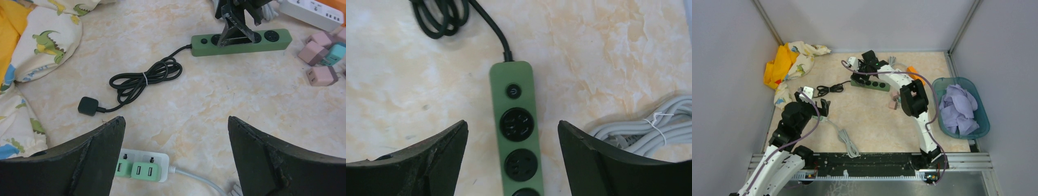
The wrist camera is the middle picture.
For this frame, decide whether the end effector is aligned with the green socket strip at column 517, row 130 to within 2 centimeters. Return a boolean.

False

